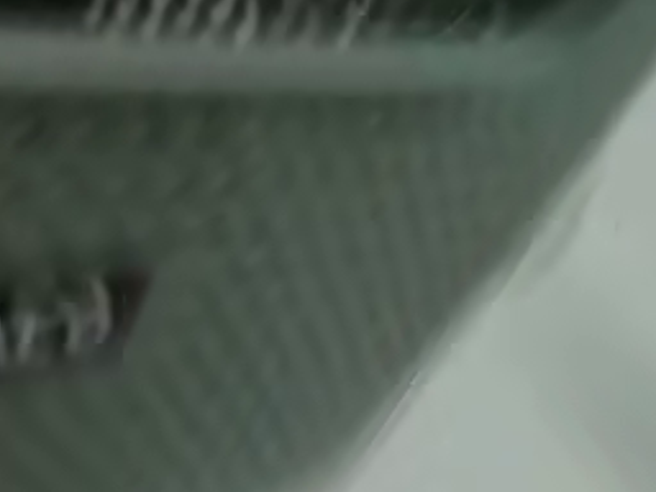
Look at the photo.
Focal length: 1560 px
(1) Distance of the bin wall located at [19, 242] from the lens, in inches?
Solution: 9 inches.
(2) Distance of the spot at [521, 454] from the lens, in inches?
Solution: 18 inches.
(3) Distance of the spot at [490, 308] from the lens, in inches?
Solution: 21 inches.
(4) Distance of the spot at [349, 139] from the lens, in inches?
Solution: 11 inches.
(5) Distance of the spot at [167, 485] from the lens, in inches?
Solution: 13 inches.
(6) Distance of the spot at [34, 193] from the lens, in inches?
Solution: 9 inches.
(7) distance camera the spot at [93, 116]
Use inches.
Solution: 9 inches.
